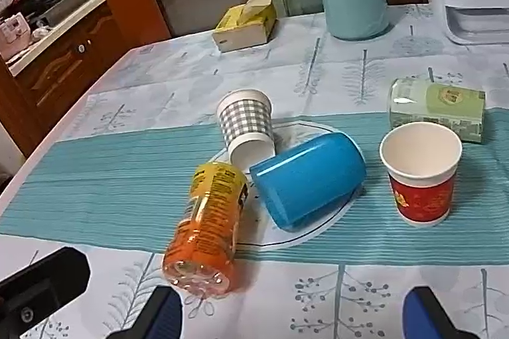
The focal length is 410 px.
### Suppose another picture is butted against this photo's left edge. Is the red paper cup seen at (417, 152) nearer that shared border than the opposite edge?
no

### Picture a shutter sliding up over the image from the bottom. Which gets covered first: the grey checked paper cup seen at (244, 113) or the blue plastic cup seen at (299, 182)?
the blue plastic cup

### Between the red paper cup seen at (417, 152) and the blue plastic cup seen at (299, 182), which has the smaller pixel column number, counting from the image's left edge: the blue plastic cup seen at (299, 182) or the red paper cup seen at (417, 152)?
the blue plastic cup

